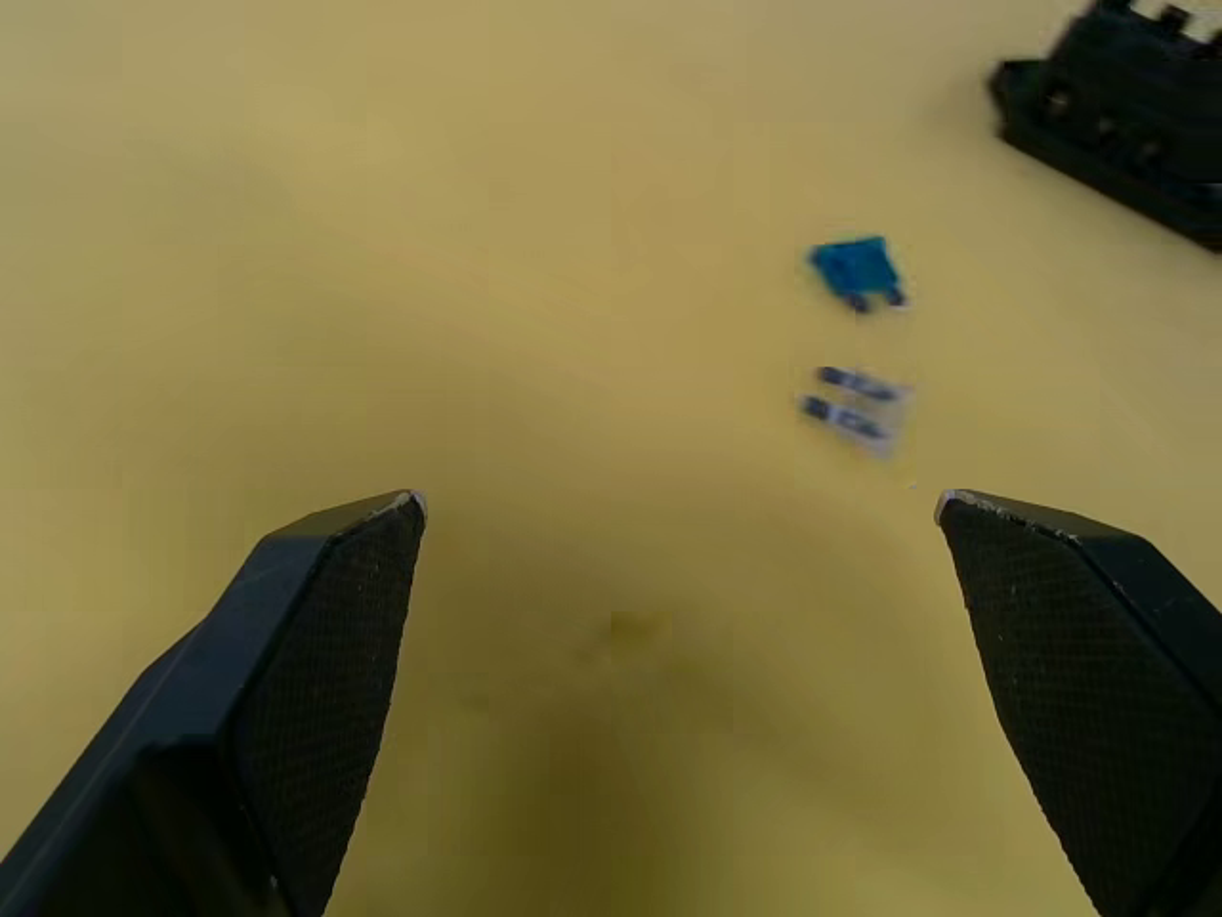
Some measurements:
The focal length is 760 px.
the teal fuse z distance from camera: 17.1 cm
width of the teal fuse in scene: 1.7 cm
